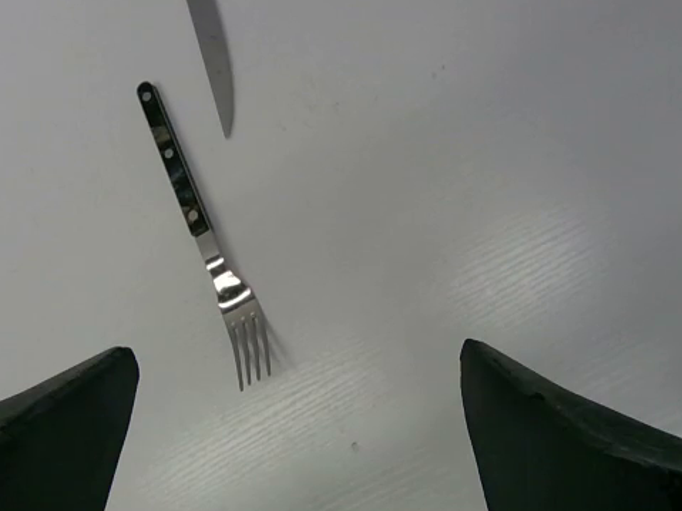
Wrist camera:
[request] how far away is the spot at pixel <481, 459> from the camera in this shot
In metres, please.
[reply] 0.13m
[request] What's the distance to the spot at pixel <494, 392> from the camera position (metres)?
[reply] 0.12m
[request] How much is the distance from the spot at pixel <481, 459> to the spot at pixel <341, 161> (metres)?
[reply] 0.23m
